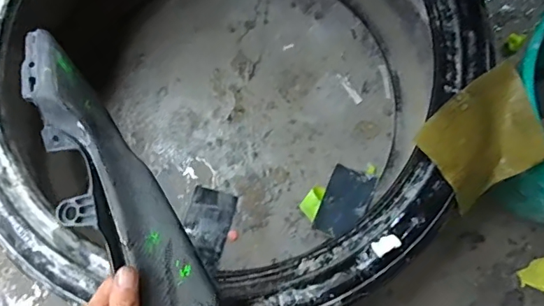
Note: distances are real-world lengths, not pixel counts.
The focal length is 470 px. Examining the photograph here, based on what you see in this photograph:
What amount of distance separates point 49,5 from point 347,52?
47.3 centimetres

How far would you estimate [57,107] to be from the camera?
1.290 ft

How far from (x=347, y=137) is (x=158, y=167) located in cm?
30.8

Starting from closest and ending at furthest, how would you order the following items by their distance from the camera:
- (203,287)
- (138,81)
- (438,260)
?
(203,287)
(438,260)
(138,81)

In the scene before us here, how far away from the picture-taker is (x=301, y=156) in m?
0.746

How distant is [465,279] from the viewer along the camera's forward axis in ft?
2.293

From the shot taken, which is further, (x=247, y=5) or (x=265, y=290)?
(x=247, y=5)

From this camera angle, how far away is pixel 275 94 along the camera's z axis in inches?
30.39

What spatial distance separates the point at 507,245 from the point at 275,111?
1.339 ft

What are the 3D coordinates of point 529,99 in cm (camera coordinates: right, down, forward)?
(26.8, -5.6, 48.8)

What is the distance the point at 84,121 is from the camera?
401 millimetres

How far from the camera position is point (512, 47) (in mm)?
764

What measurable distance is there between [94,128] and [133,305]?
15.3cm

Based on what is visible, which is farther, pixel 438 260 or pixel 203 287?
pixel 438 260

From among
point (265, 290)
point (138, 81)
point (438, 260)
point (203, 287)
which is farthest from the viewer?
point (138, 81)

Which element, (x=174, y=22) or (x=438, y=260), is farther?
(x=174, y=22)

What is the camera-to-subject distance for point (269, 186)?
73.6 cm

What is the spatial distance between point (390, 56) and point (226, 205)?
35.3cm

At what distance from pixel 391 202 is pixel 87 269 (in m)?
0.320

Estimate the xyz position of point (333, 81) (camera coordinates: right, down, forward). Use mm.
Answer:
(102, -118, 769)

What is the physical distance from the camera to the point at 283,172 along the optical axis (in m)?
0.742

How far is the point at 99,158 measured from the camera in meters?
0.397

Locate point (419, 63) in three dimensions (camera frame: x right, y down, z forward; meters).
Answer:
(0.230, -0.139, 0.733)
